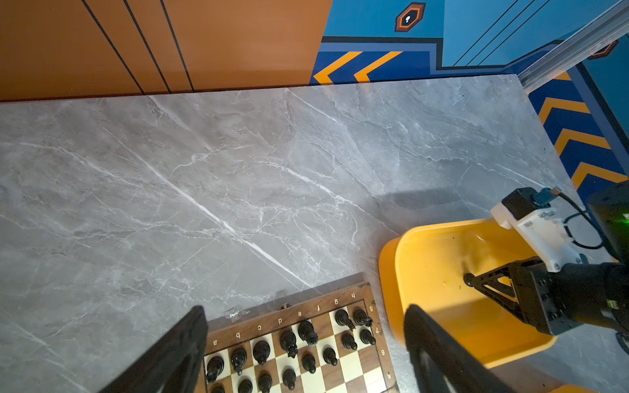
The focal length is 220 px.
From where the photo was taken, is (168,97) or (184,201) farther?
(168,97)

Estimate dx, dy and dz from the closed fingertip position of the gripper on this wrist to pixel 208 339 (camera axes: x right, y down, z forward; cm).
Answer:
(-11.3, 10.8, 16.1)

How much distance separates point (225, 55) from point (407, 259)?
40.0 centimetres

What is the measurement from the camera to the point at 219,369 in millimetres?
242

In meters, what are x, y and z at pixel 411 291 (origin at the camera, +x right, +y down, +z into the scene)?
(0.158, 0.141, 0.333)

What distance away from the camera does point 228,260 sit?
0.295m

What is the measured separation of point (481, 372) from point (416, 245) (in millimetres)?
324

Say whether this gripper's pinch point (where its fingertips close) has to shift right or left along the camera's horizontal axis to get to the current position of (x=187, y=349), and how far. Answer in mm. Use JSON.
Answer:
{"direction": "left", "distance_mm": 42}

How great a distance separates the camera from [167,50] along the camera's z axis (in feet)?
0.981

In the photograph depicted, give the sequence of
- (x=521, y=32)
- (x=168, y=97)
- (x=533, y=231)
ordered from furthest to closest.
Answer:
1. (x=521, y=32)
2. (x=168, y=97)
3. (x=533, y=231)

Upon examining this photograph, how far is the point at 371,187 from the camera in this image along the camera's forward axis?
0.372 m

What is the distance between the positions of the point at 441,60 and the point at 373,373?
53.2 cm

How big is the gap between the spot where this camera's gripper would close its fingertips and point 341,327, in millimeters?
230

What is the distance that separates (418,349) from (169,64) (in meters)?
0.404

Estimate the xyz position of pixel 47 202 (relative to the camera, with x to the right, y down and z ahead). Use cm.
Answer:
(-31.7, 1.1, 26.9)

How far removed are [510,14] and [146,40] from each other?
0.578m

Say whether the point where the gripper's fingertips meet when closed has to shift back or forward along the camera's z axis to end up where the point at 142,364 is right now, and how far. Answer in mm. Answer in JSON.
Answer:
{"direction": "back", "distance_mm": 30}

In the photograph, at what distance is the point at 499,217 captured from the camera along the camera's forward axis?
29.6 centimetres

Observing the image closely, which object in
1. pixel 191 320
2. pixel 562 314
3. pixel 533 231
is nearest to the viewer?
pixel 191 320

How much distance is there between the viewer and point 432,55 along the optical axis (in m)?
0.430

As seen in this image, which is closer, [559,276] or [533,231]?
[559,276]

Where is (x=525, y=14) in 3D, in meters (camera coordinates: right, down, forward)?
(0.392, -0.297, 0.395)

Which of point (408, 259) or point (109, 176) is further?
point (408, 259)

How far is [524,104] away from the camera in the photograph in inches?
20.43

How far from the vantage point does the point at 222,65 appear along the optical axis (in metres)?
0.340

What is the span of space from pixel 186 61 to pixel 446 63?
49.3 centimetres

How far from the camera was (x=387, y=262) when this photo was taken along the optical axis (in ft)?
0.993
